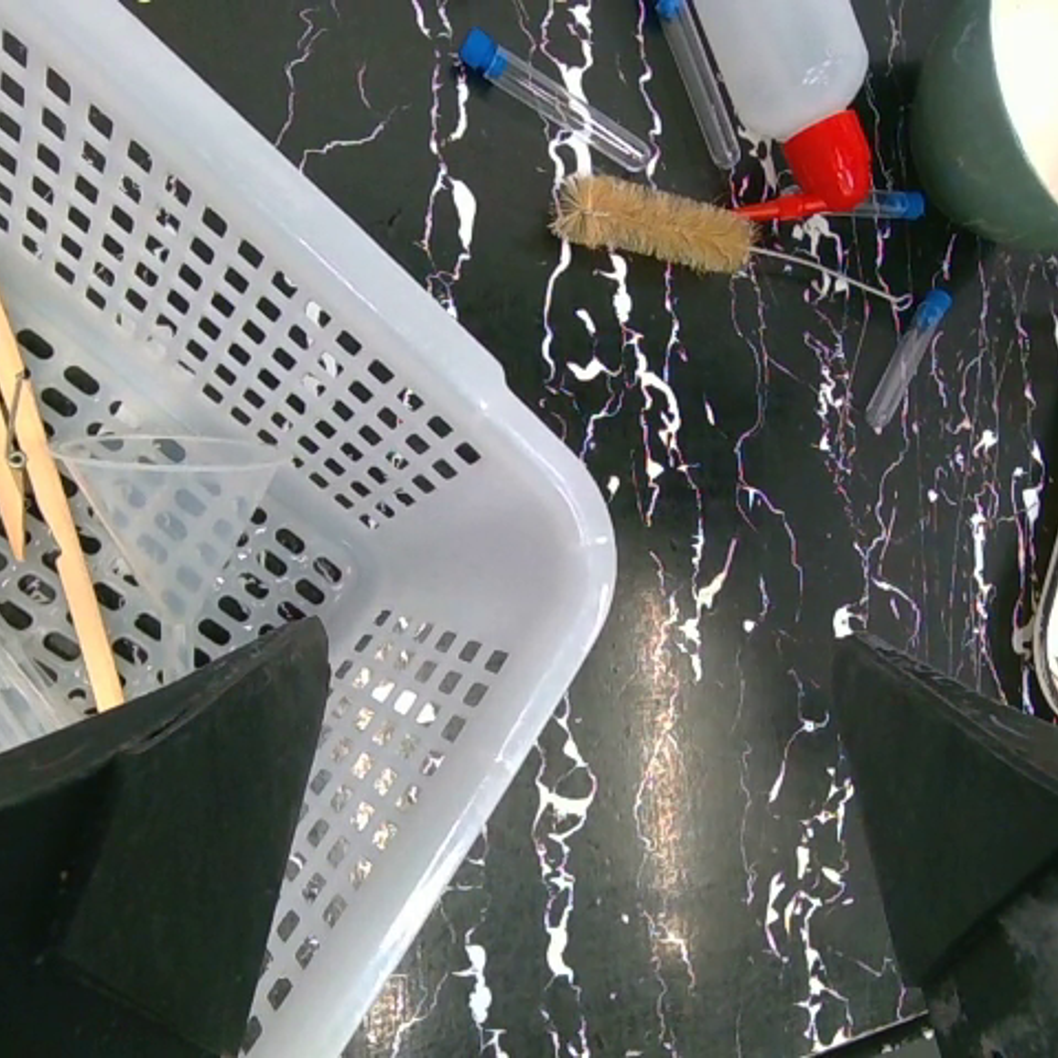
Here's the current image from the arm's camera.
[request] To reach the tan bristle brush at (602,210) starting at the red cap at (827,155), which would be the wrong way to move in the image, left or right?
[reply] Right.
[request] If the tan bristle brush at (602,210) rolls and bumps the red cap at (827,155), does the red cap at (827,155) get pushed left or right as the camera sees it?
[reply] Right.
